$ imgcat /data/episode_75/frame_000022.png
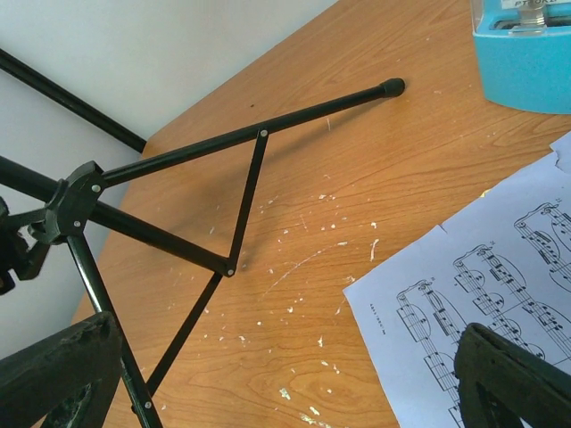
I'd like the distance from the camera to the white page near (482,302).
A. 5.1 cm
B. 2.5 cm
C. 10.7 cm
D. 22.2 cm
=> D. 22.2 cm
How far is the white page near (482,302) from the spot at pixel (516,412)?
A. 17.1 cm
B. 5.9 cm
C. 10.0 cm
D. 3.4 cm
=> A. 17.1 cm
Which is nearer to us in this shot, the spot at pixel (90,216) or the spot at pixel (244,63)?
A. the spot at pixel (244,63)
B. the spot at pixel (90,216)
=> B. the spot at pixel (90,216)
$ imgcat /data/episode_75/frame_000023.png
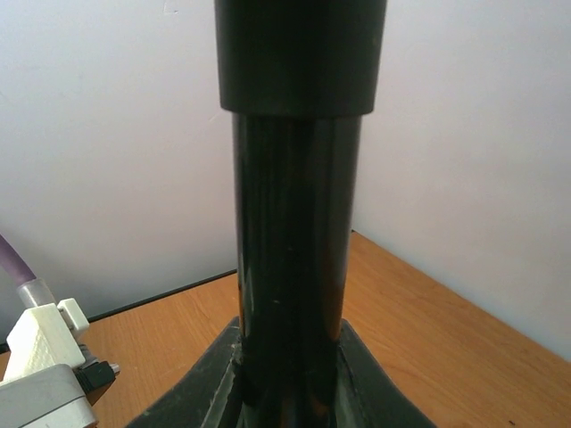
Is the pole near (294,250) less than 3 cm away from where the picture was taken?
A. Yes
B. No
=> B. No
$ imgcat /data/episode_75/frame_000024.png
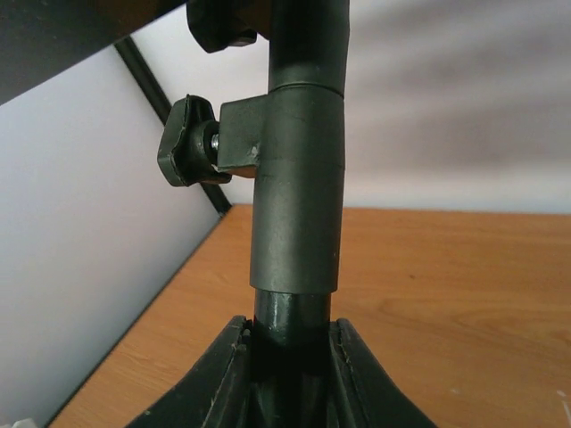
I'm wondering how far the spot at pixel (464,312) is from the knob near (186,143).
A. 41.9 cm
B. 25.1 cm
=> A. 41.9 cm
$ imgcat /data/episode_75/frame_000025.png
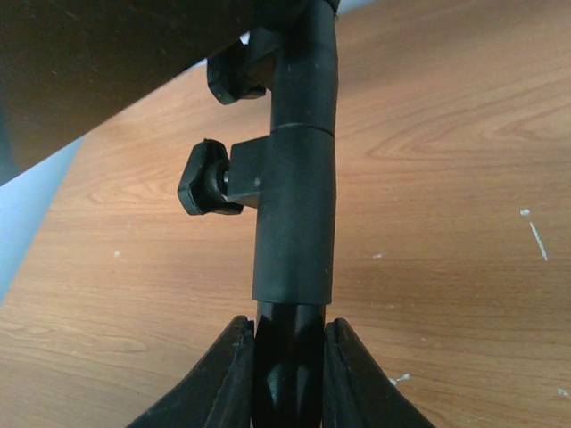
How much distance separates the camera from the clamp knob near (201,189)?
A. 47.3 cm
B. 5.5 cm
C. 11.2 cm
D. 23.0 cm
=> C. 11.2 cm
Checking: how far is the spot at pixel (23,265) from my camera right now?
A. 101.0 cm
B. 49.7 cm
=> B. 49.7 cm
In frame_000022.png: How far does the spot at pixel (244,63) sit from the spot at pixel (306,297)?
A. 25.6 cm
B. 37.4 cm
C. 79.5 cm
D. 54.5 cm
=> D. 54.5 cm
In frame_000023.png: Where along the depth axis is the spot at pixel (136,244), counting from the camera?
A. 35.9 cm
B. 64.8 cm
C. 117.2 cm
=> B. 64.8 cm
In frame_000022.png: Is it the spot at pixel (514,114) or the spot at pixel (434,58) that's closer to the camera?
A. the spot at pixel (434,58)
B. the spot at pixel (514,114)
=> B. the spot at pixel (514,114)
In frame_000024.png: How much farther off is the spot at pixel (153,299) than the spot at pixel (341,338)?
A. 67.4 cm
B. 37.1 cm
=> A. 67.4 cm
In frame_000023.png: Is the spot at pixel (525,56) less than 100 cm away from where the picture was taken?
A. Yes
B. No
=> A. Yes
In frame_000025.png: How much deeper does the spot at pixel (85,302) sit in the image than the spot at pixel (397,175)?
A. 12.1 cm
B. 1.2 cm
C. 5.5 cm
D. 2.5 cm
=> A. 12.1 cm
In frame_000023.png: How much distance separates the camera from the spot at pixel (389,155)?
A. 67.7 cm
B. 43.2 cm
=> A. 67.7 cm
